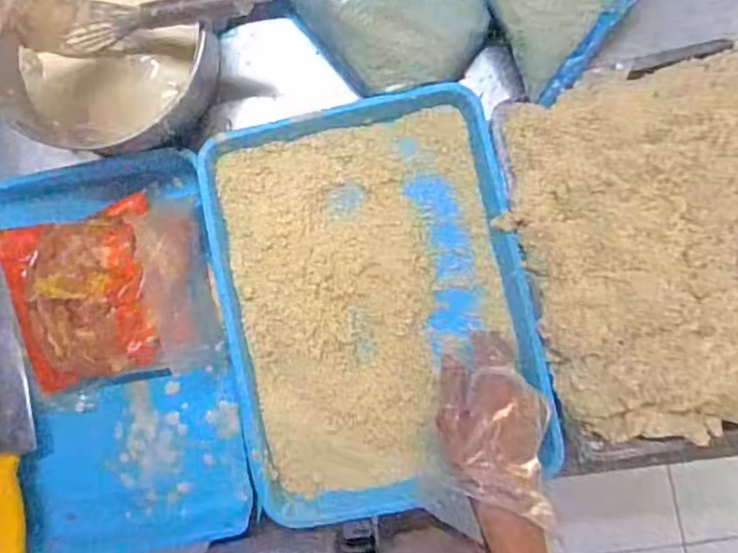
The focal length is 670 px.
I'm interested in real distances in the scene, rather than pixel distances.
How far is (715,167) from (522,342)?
23.8cm

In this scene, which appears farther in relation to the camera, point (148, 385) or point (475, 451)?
point (148, 385)

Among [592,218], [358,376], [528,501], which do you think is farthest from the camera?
[358,376]

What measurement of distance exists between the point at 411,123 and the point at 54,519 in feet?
1.889

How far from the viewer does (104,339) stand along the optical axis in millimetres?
667

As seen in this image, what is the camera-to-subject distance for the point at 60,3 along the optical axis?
55.1 centimetres

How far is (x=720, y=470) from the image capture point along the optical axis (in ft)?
4.993

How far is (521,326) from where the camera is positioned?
2.301 feet

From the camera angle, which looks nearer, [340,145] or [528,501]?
[528,501]

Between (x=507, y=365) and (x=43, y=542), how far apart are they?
521 mm

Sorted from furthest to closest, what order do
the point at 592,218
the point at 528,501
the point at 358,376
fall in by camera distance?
the point at 358,376 > the point at 592,218 > the point at 528,501

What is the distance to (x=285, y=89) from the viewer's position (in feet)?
2.919

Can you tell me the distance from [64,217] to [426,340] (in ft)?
1.374

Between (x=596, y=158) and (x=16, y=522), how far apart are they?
68.9 centimetres

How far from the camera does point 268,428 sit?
0.706 m

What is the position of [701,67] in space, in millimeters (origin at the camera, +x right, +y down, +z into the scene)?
(314, -201, 674)

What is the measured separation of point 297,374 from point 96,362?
0.210 meters

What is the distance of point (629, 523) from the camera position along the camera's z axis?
5.151 feet

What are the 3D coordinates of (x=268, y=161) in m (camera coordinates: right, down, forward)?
(-0.110, -0.124, 0.706)

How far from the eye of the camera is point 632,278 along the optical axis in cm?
63.7

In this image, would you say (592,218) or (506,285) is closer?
(592,218)

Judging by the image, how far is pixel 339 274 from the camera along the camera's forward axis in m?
0.715

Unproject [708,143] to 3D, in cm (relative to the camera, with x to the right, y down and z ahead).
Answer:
(30.7, -12.4, 65.0)
